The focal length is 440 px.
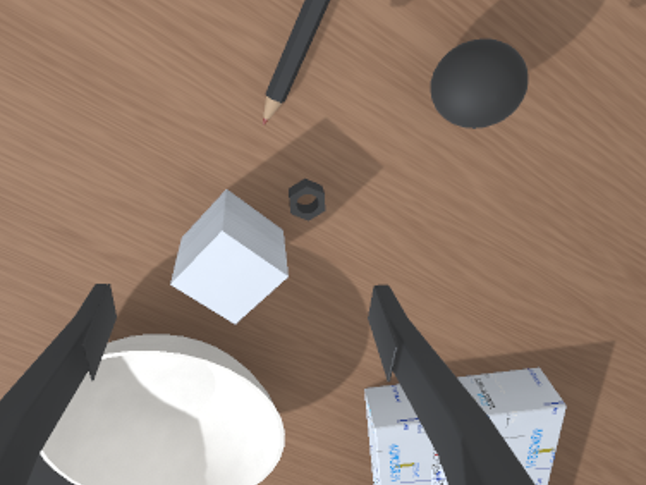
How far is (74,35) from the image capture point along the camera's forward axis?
18.3cm

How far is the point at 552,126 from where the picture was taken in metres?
0.25

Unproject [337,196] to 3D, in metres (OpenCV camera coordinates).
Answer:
(0.007, -0.027, 0.255)

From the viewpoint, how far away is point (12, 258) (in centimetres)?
24.7

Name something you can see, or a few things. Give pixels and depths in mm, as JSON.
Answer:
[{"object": "cube", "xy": [231, 258], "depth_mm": 216}, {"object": "pencil", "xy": [304, 26], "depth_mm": 190}, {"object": "ball", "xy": [480, 83], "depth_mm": 190}, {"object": "bowl", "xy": [167, 425], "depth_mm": 343}, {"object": "nut", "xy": [310, 207], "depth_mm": 252}, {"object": "box", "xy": [416, 460], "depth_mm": 354}]

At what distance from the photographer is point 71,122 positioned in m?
0.21

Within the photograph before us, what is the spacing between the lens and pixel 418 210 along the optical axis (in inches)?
10.56

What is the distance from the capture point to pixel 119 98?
0.20m

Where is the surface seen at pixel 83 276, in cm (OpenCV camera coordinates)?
(-15.3, 2.1, 26.1)

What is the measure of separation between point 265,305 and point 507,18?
0.689 ft

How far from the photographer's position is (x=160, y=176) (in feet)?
0.76

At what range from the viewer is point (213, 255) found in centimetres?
21.4
